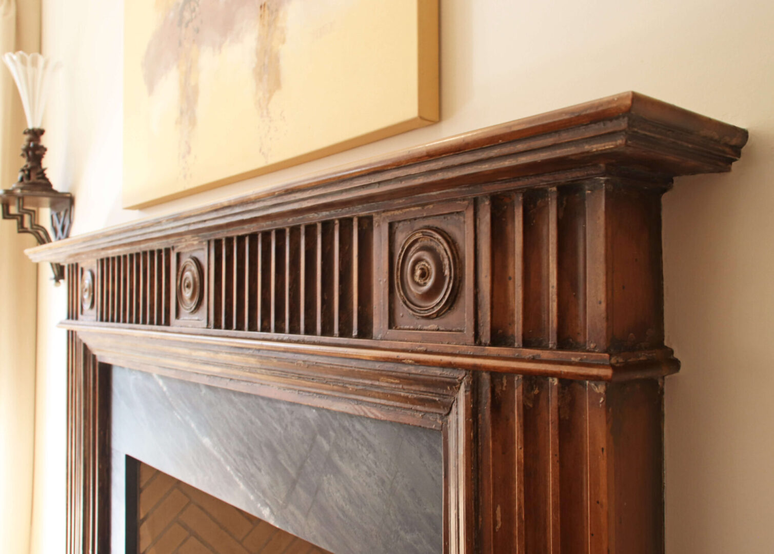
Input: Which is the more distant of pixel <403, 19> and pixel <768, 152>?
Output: pixel <403, 19>
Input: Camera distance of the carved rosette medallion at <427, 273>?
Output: 1.003 metres
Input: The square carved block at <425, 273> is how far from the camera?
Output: 1.006 metres
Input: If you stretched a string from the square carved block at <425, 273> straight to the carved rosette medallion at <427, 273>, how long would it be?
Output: 0.004 metres
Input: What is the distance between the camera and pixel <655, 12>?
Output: 0.907 metres
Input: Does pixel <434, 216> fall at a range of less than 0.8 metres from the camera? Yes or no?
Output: no
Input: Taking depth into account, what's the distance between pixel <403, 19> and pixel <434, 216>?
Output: 0.302 metres
